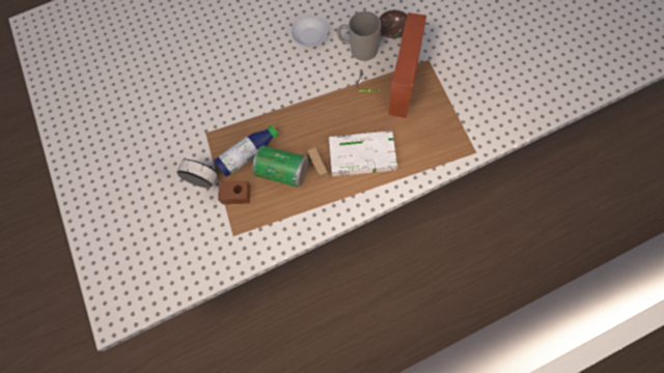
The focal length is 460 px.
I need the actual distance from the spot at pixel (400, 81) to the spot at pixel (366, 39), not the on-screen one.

~178 mm.

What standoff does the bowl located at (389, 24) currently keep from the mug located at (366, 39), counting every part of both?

~17 mm.

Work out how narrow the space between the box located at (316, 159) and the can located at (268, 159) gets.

~9 mm.

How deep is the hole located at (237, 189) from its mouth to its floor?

~32 mm.

